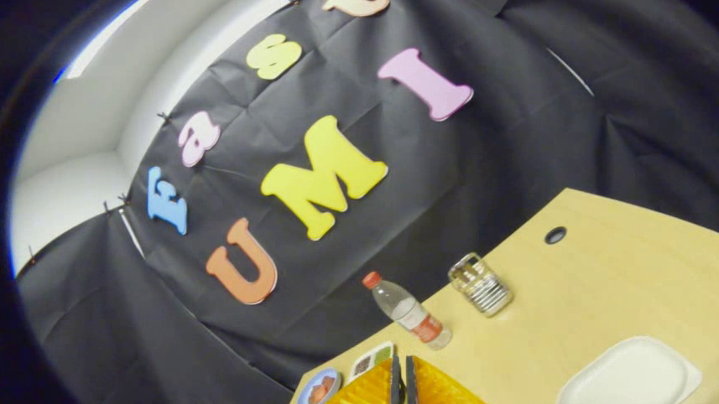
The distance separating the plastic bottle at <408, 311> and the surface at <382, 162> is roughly 0.528 m.
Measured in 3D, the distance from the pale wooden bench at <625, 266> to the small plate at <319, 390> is 0.839 m.
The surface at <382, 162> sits 0.828 m from the camera.
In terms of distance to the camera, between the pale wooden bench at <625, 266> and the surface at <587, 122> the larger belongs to the surface at <587, 122>.
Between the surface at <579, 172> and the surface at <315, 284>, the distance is 1.009 m.
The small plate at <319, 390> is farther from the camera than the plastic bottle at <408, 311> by 0.148 m.
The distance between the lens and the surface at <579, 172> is 0.671 m.
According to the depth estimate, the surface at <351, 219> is 0.862 m from the camera.
